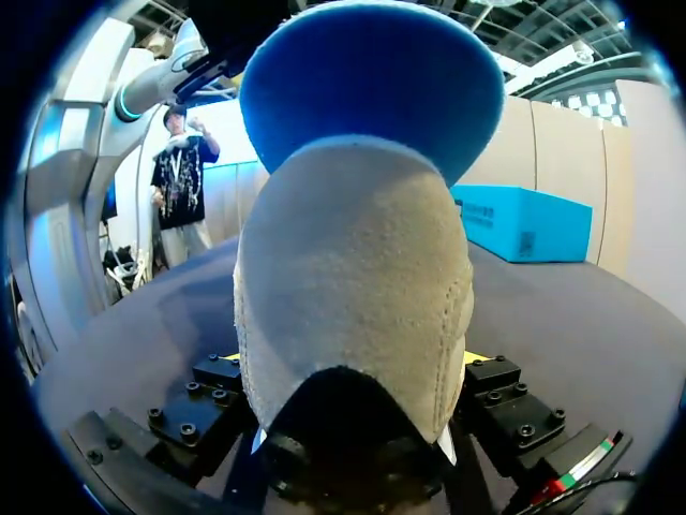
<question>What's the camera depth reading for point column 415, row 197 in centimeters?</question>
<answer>5.4</answer>
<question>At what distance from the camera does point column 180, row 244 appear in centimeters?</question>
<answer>122.8</answer>
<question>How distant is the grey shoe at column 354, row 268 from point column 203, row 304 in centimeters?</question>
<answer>24.5</answer>
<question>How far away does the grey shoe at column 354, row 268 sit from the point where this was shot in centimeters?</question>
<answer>5.1</answer>
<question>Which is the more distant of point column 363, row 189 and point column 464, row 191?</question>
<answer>point column 464, row 191</answer>
